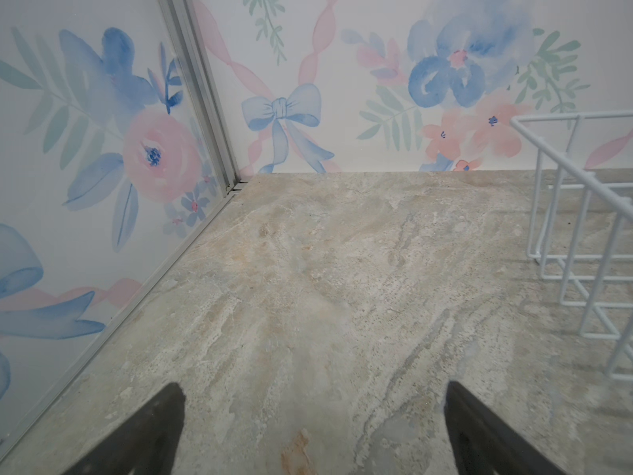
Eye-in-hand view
The distance between the lens and pixel x=435, y=128 is 421 mm.
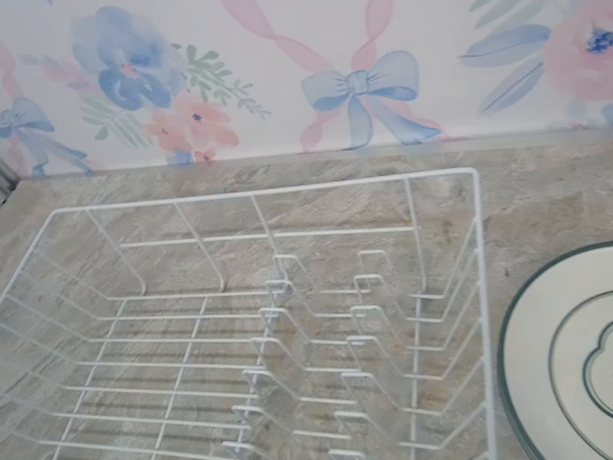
The distance between the lens and pixel x=569, y=80 is 473 mm.
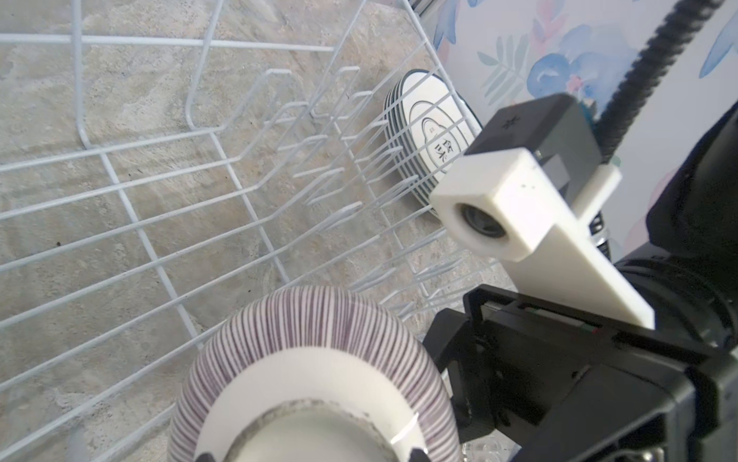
The distance between the lens and pixel x=260, y=164 is 317 mm.
